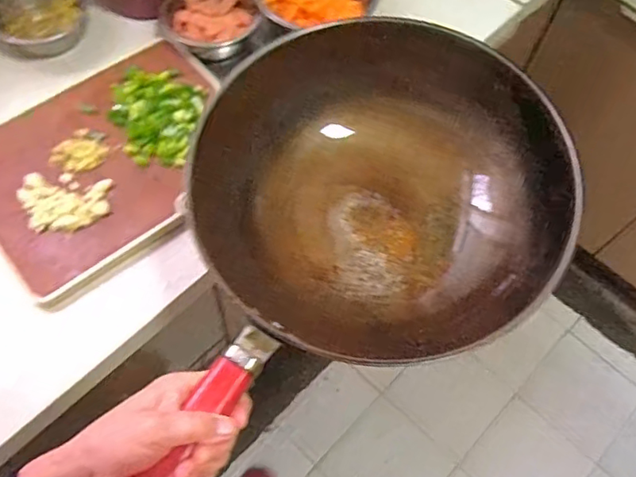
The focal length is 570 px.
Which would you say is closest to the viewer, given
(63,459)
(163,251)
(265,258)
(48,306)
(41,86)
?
(63,459)

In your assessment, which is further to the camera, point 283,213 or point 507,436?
point 507,436

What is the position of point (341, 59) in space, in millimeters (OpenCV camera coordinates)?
(22, -171, 572)

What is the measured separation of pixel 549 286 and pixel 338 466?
1090mm

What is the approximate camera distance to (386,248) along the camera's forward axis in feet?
1.813

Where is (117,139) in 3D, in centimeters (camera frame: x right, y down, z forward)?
(-28.2, -13.7, 80.3)

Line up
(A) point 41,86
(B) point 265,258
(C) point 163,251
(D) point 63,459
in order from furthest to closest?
(A) point 41,86
(C) point 163,251
(B) point 265,258
(D) point 63,459

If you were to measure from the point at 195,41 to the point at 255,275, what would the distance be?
0.503m

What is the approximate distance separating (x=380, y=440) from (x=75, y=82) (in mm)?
1058

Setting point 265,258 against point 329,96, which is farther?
point 329,96

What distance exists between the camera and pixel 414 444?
1.388 metres

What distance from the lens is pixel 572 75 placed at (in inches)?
51.93

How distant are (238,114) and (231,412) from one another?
0.288 metres

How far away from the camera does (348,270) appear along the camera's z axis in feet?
1.777

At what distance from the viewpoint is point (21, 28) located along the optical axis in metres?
0.904

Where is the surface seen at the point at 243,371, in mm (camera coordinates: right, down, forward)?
(-56, 99, 410)

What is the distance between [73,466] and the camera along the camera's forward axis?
363 mm

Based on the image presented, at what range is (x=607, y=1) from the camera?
1.198 m

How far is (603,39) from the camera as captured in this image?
49.31 inches

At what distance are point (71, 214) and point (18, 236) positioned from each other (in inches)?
2.76

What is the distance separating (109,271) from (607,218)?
4.154 feet

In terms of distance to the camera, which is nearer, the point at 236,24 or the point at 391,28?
the point at 391,28

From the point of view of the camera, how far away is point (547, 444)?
1.446 m
